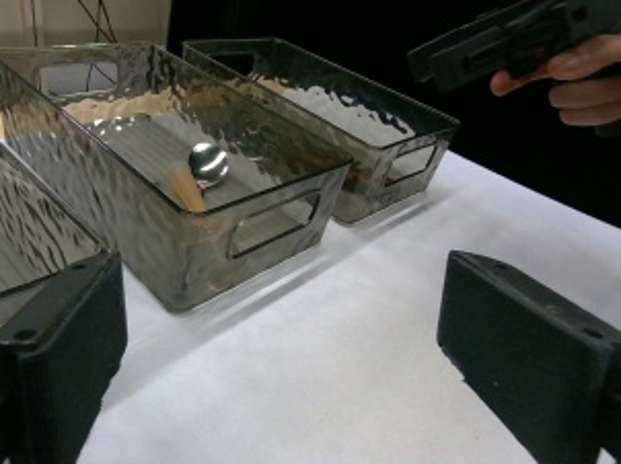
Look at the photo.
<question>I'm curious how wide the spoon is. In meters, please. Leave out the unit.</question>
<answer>0.034</answer>
